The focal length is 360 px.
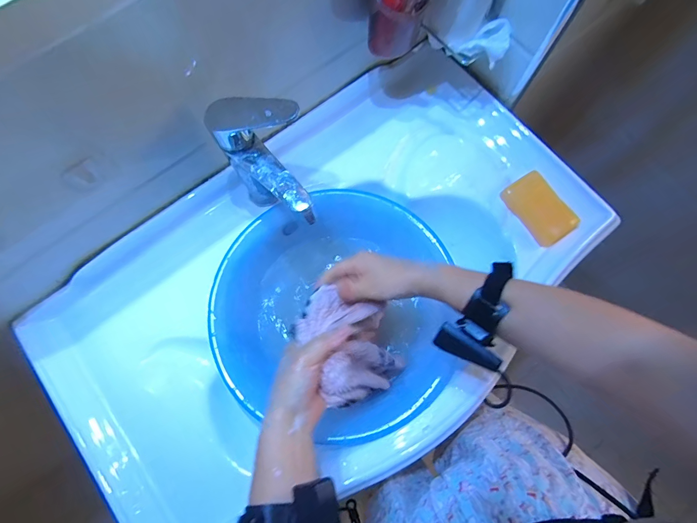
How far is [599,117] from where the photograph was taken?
3.388 ft

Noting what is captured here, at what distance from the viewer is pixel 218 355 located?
0.496 meters

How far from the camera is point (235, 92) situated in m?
0.493

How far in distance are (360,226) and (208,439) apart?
1.233 feet

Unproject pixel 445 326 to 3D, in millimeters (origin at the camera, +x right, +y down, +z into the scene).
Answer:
(106, 71, 397)

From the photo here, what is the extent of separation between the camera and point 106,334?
1.696ft

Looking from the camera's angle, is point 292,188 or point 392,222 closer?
point 292,188

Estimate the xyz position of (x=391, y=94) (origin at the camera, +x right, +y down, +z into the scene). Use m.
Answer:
(0.073, -0.285, 0.623)

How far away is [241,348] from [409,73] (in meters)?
0.522

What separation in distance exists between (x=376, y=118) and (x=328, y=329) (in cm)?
39.7

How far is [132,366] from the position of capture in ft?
1.686

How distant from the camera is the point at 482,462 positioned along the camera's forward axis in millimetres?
390

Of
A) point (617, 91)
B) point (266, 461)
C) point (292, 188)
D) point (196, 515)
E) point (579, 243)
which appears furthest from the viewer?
point (617, 91)

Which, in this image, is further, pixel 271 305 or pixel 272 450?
pixel 271 305

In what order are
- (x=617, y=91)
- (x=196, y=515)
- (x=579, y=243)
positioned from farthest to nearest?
(x=617, y=91)
(x=579, y=243)
(x=196, y=515)

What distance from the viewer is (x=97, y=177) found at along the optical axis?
16.00 inches

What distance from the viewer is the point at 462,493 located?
363 millimetres

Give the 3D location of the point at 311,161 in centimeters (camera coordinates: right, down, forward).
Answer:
(-5.9, -16.3, 59.1)

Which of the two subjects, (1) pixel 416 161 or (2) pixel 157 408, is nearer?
(2) pixel 157 408

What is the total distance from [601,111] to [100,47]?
1.181 meters

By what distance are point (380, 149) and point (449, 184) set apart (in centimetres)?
12.6

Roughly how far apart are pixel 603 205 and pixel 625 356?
0.329 metres

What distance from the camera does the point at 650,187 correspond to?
102.4cm
